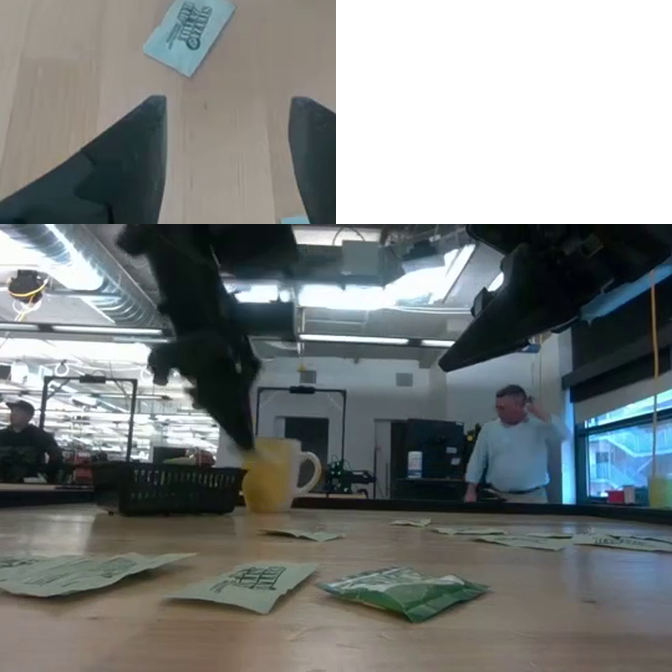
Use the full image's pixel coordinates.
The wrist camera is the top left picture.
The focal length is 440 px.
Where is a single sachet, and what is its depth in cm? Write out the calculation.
Position in the image: (189, 26)
Opposite edges: (166, 13), (212, 44)
Apparent span = √((212 - 166)² + (44 - 13)²) = 55 px
Physical span ≈ 3.5 cm
Distance = focal length × physical span / apparent span = 440 × 3.5 / 55 = 28.0 cm
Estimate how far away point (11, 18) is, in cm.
26.6
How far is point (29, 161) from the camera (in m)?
0.226
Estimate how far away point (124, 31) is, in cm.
26.9
